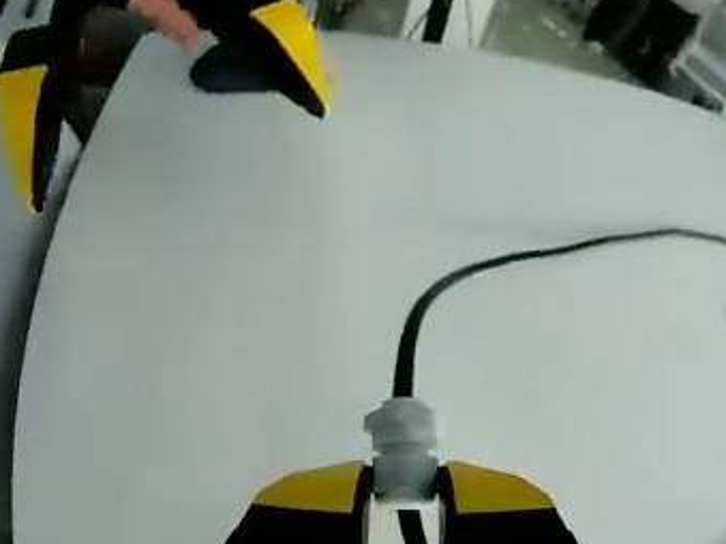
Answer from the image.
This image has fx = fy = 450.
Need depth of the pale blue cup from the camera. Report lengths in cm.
I can't spot any pale blue cup.
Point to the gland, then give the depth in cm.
(403, 437), 11.3 cm
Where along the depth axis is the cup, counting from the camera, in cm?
I can't see the cup here.
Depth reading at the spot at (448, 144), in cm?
39.8 cm
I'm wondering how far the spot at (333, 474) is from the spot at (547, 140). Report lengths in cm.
44.2 cm
